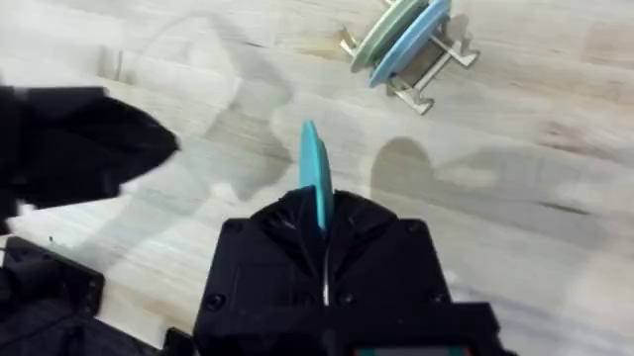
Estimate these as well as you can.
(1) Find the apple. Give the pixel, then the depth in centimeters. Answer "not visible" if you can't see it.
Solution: not visible
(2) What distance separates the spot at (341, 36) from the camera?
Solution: around 43.5 cm
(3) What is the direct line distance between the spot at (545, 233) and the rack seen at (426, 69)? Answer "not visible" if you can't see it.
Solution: around 21.5 cm
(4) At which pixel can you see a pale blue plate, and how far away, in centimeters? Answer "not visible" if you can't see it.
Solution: (411, 40), 30.5 cm
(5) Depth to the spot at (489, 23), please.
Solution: around 38.8 cm
